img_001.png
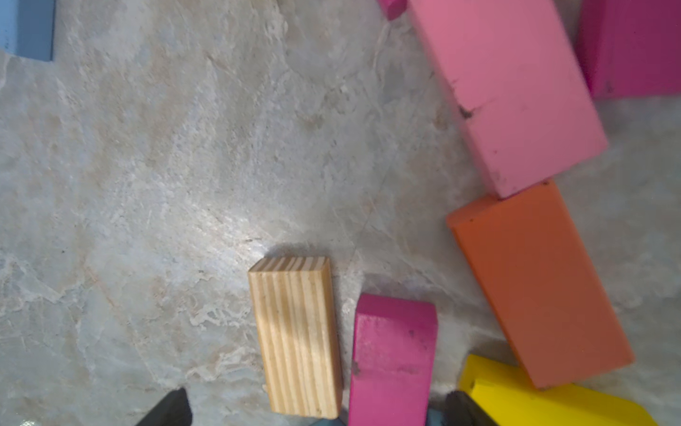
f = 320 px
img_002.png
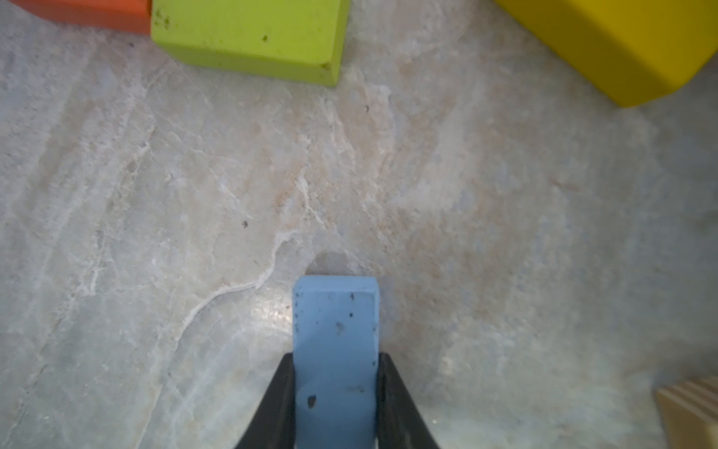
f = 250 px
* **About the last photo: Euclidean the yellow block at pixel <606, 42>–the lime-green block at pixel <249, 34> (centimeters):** 10.3
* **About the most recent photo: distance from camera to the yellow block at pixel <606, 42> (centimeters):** 6.9
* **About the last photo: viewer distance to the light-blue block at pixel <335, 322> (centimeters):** 8.1
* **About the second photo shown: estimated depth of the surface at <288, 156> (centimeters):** 9.6
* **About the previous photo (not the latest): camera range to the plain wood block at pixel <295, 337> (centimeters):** 12.2
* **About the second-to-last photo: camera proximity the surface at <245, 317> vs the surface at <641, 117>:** surface at <641, 117>
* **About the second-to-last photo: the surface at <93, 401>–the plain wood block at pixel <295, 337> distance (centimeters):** 14.5
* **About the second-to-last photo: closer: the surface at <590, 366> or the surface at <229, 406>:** surface at <590, 366>
